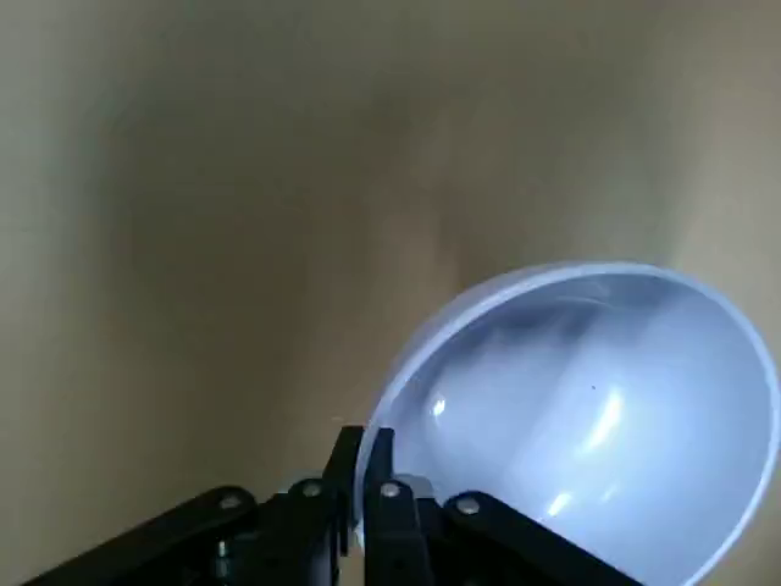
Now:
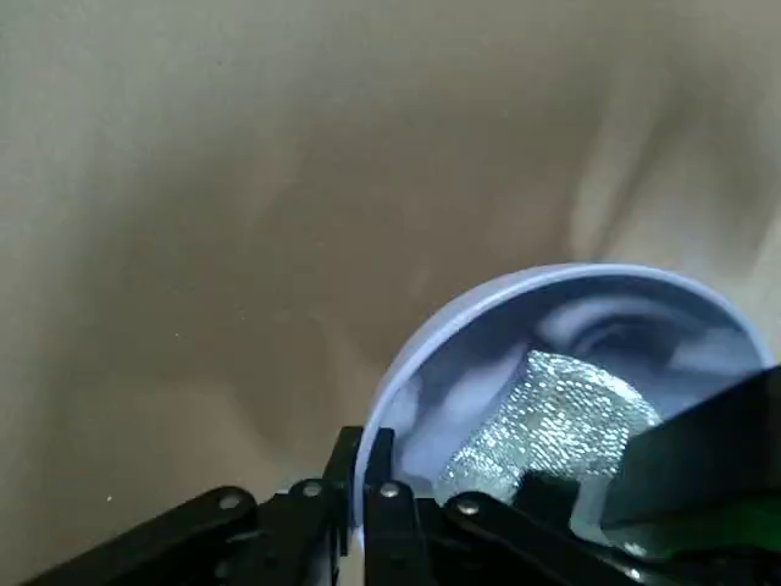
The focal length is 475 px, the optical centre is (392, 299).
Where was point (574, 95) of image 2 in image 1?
[624, 148]
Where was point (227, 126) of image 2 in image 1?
[424, 181]
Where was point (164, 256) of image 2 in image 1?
[382, 264]
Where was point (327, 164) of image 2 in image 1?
[481, 200]
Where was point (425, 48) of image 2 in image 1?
[540, 127]
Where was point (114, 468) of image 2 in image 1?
[340, 403]
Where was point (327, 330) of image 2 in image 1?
hidden
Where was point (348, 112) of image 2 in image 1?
[494, 168]
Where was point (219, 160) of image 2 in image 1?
[418, 202]
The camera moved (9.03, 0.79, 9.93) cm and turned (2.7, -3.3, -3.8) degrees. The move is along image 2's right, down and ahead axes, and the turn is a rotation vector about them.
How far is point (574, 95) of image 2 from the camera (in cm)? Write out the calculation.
In image 1: (624, 148)
Lens distortion: small
Without the rotation = (624, 148) rotated by (-2.7, 3.3, 3.8) degrees = (665, 185)
Shift in x = 665 - 574 = 91 px
Pixels from centre = 665 - 392 = 273 px
Depth = (focal length * move right - pixels from centre * move ahead) / shift = (475 * 9.03 - 273 * 9.93) / 91 = (4289.25 - 2710.89) / 91 = 1578.36 / 91 = 17.3 cm
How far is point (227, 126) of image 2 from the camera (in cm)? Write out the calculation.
In image 1: (424, 181)
Lens distortion: small
Without the rotation = (424, 181) rotated by (-2.7, 3.3, 3.8) degrees = (458, 207)
Shift in x = 458 - 227 = 231 px
Pixels from centre = 458 - 392 = 66 px
Depth = (focal length * move right - pixels from centre * move ahead) / shift = (475 * 9.03 - 66 * 9.93) / 231 = (4289.25 - 655.38) / 231 = 3633.87 / 231 = 15.7 cm
